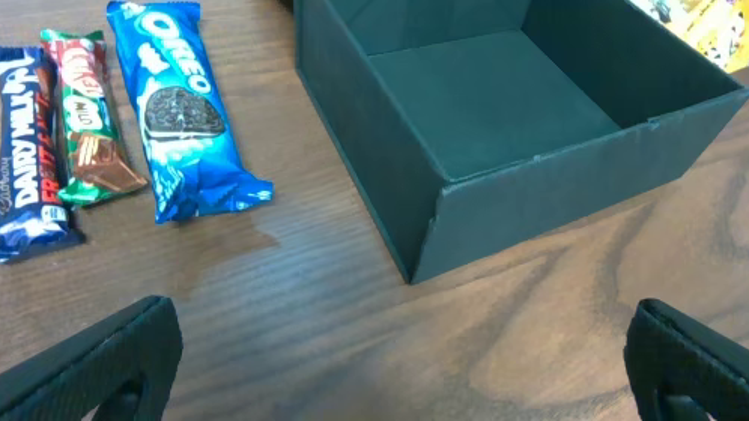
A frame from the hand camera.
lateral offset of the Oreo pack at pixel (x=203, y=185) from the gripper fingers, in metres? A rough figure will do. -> 0.09m left.
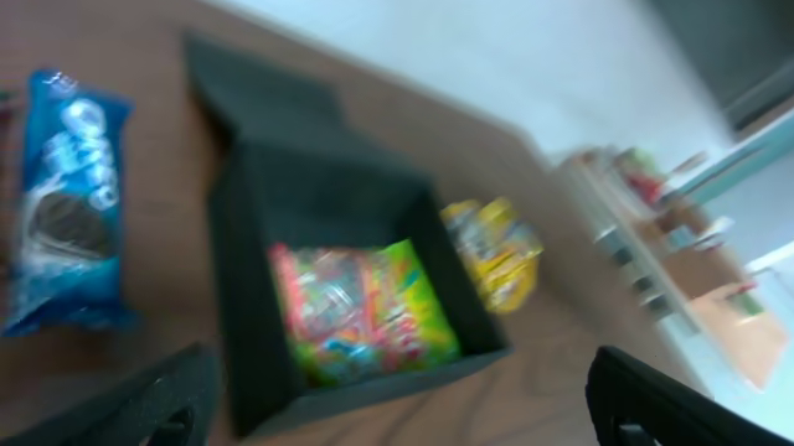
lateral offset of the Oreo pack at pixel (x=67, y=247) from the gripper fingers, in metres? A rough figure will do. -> 0.17m left.
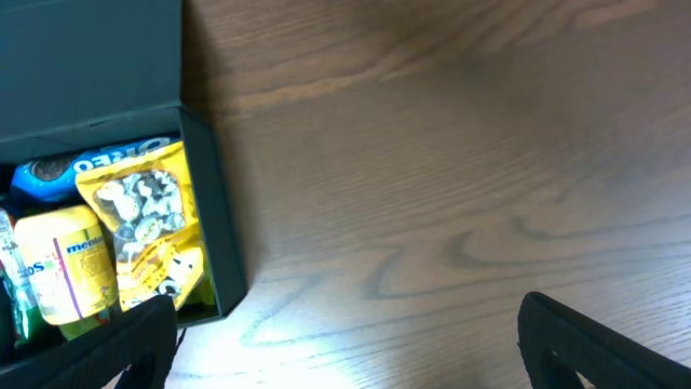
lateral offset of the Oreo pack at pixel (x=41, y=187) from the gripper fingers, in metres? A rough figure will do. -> 0.28m left.
